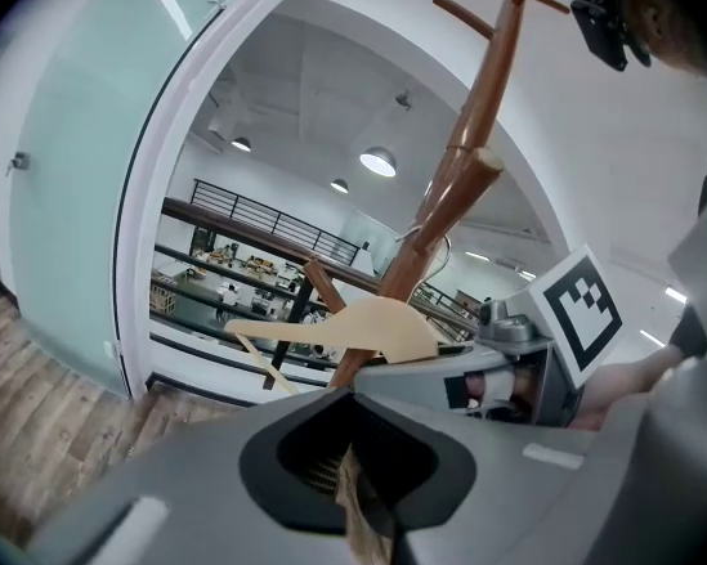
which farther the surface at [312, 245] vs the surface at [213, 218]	The surface at [312, 245].
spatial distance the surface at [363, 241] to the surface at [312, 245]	6.2 feet.
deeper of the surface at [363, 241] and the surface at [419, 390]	The surface at [363, 241].
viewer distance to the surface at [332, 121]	13.1 feet.
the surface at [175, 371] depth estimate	2.7 feet.
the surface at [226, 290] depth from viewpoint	18.9 feet.
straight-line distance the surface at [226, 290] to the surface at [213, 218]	20.4 feet.
